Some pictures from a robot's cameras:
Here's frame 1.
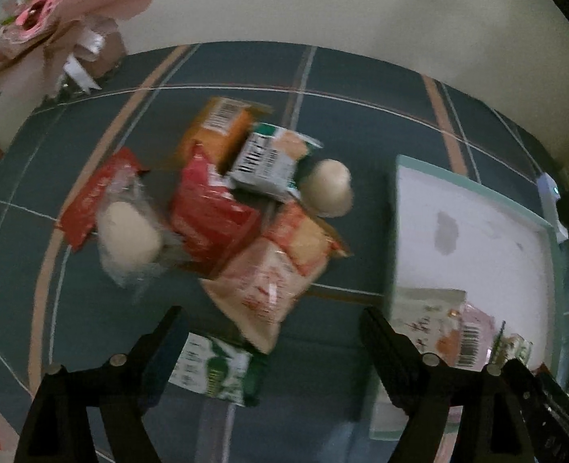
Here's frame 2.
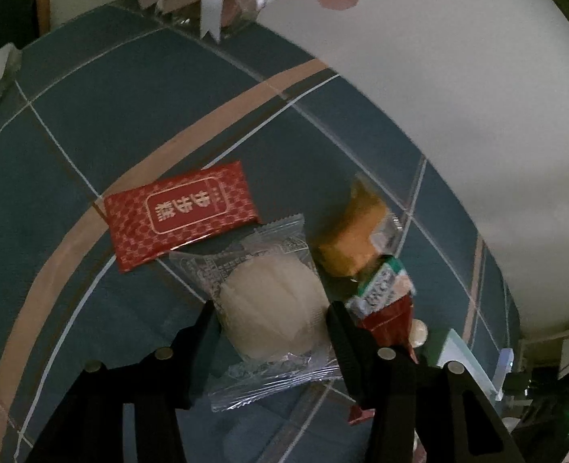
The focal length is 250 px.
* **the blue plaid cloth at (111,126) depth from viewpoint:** 17.0 cm
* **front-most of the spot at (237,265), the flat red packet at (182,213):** The spot at (237,265)
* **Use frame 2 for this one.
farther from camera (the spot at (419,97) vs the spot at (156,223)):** The spot at (419,97)
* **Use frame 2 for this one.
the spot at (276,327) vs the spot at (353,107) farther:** The spot at (353,107)
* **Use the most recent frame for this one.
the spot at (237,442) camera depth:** 13.5 cm
